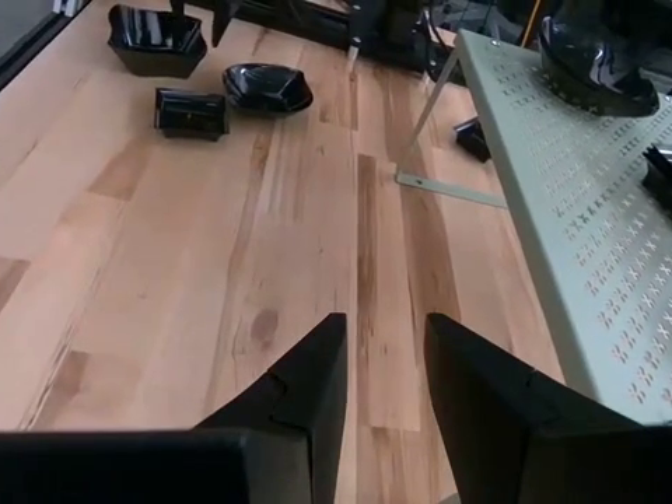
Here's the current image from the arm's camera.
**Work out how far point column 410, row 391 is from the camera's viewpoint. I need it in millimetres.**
~310 millimetres

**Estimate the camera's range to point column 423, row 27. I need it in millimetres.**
~626 millimetres

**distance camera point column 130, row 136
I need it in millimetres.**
~395 millimetres

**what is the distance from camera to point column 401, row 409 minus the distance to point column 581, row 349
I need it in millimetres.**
~131 millimetres

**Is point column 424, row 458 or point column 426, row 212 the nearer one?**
point column 424, row 458

